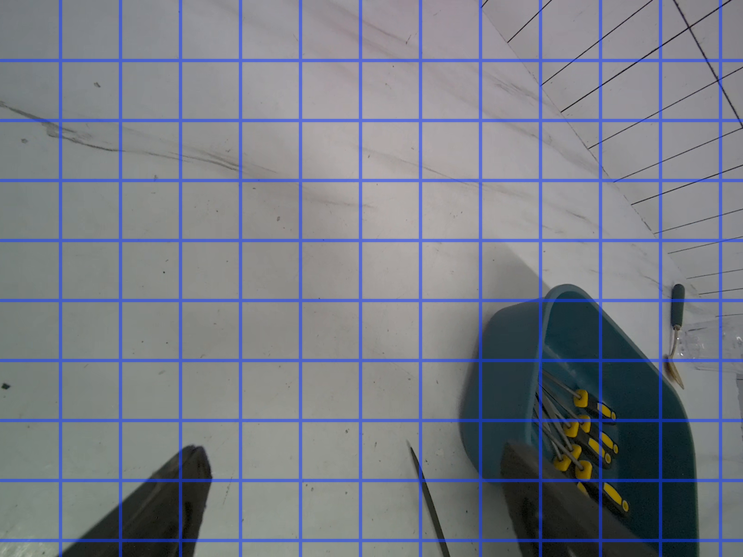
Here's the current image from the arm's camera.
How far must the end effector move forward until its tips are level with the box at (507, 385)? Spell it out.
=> one hundred six millimetres
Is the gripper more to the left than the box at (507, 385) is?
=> yes
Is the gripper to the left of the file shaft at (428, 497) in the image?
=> yes
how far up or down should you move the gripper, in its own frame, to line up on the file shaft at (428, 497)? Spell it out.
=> down by one hundred forty-four millimetres
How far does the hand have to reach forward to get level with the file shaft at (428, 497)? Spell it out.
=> seventy-two millimetres
